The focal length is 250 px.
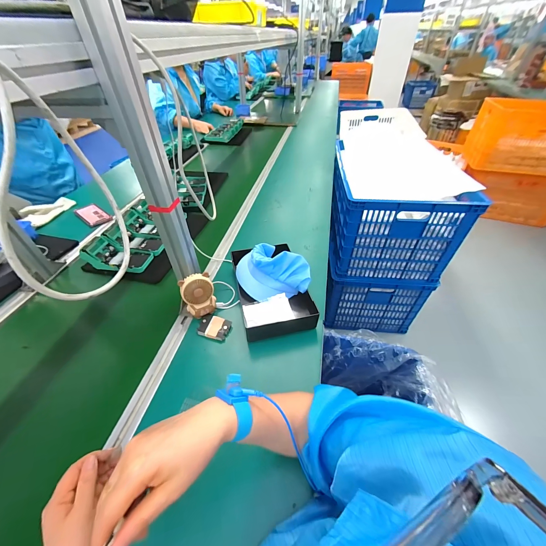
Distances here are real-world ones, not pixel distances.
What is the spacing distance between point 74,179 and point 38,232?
575mm

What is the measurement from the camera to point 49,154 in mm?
1191

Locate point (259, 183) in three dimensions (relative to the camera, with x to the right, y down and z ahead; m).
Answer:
(-0.061, -0.409, 1.161)

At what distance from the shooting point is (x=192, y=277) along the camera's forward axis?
55.7 centimetres

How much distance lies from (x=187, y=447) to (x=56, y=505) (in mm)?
254

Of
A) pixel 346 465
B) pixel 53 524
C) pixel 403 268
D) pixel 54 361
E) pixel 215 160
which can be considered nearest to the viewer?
pixel 346 465

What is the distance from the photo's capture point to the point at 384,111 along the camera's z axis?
83.87 inches

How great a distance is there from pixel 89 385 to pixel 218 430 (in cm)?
47.8

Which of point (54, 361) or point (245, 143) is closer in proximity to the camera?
point (54, 361)

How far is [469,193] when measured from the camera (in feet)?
3.452

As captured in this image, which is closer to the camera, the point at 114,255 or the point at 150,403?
the point at 150,403

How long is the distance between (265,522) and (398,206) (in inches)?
38.95

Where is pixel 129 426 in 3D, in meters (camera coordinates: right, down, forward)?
(-0.253, 0.271, 0.447)

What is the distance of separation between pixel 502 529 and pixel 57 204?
1.437 m

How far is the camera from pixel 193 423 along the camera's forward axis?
0.824ft

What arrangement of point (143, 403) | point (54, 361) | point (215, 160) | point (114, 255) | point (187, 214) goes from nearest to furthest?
1. point (143, 403)
2. point (54, 361)
3. point (114, 255)
4. point (187, 214)
5. point (215, 160)

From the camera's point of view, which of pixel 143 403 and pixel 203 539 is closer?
pixel 203 539

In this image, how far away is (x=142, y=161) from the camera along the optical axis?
1.343 ft

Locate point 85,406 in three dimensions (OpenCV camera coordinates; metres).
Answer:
(-0.403, 0.287, 0.545)

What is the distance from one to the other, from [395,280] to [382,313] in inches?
10.19

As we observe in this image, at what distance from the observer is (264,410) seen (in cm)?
30.7

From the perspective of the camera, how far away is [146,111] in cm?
38.0

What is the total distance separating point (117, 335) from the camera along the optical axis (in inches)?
25.04
